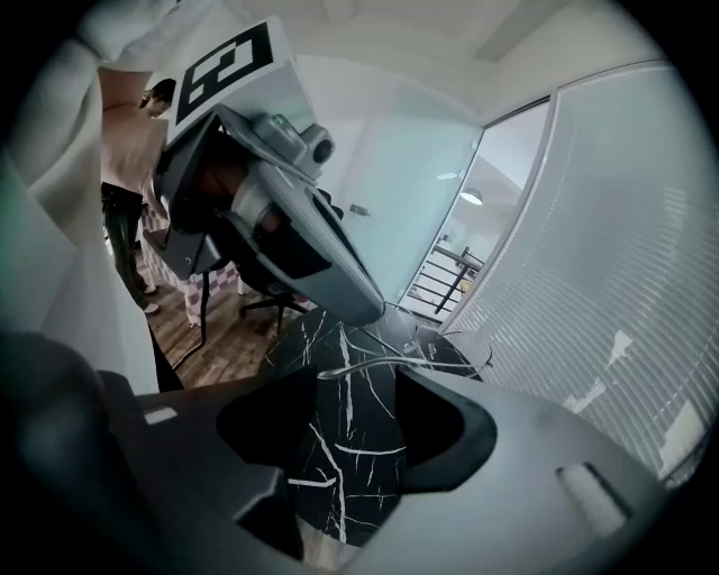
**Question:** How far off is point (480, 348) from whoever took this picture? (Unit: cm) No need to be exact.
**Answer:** About 68 cm

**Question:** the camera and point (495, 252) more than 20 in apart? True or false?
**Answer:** True

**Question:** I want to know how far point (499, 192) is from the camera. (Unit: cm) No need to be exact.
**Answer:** About 165 cm

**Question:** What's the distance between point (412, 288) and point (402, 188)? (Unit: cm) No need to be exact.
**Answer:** About 131 cm

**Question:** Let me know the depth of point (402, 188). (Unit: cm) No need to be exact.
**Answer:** About 144 cm

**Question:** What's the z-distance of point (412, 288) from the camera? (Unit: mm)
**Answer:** About 2279 mm

